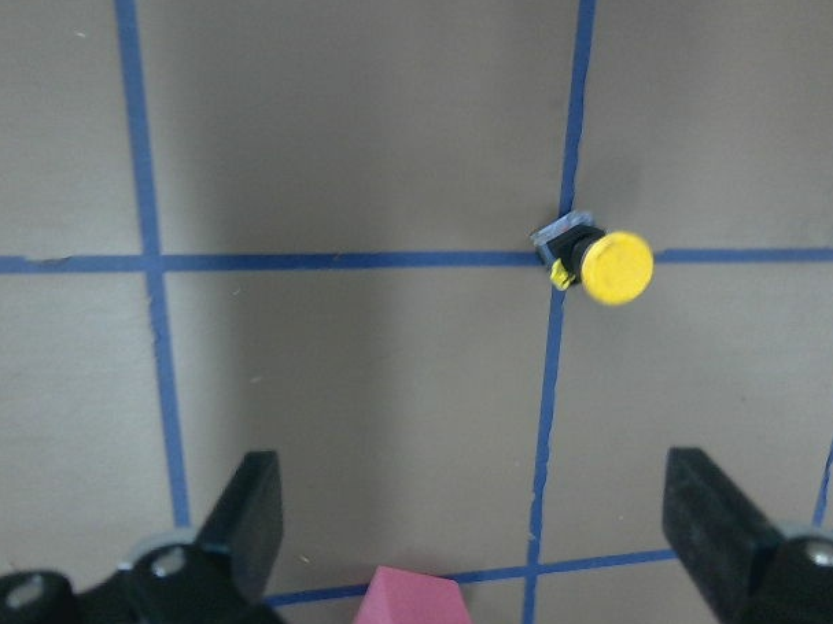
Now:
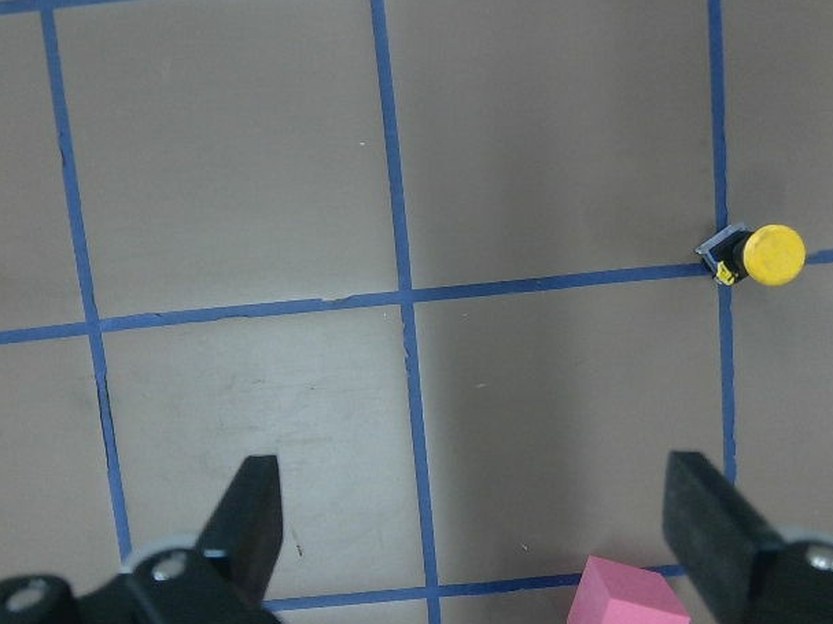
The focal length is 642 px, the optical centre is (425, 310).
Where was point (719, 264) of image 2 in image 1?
[556, 262]
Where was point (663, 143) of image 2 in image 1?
[510, 95]
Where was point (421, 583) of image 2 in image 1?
hidden
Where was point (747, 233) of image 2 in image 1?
[591, 233]
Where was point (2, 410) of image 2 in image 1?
out of view
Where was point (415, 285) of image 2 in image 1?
[165, 250]
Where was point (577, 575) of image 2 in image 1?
[363, 586]
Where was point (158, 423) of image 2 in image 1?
out of view
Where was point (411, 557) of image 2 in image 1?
hidden
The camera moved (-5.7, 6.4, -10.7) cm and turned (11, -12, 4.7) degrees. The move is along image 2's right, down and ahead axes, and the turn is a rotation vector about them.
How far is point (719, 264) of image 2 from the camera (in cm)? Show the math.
Same point in image 1: (556, 262)
Lens distortion: small
With the camera's turn undone = (556, 262) rotated by (-11, 12, -4.7) degrees = (706, 370)
Shift in y = 370 − 264 = 106 px
Pixels from centre = 370 − 310 = 60 px
Depth = (focal length × move down − pixels from centre × move ahead) / shift = (642 × 6.4 − 60 × (-10.7)) / 106 = (4108.8 − (-642)) / 106 = 4750.8 / 106 = 44.8 cm
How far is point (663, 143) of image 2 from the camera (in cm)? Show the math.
Same point in image 1: (510, 95)
Lens distortion: small
With the camera's turn undone = (510, 95) rotated by (-11, 12, -4.7) degrees = (632, 207)
Shift in y = 207 − 143 = 64 px
Pixels from centre = 207 − 310 = -103 px
Depth = (focal length × move down − pixels from centre × move ahead) / shift = (642 × 6.4 − (-103) × (-10.7)) / 64 = (4108.8 − 1102.1) / 64 = 3006.7 / 64 = 47.0 cm
